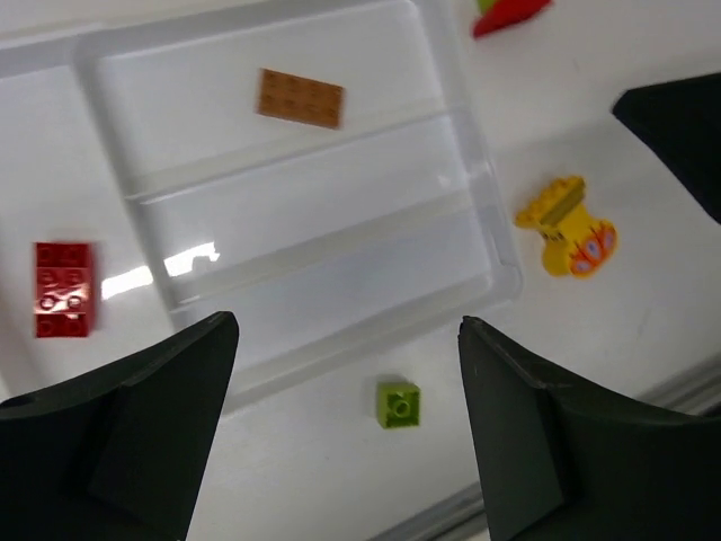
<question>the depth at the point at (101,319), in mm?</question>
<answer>313 mm</answer>
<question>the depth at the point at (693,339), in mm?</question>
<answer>476 mm</answer>
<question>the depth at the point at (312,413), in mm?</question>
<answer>362 mm</answer>
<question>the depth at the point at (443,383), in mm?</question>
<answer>394 mm</answer>
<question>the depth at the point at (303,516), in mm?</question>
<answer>366 mm</answer>
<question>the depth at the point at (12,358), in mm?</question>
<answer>291 mm</answer>
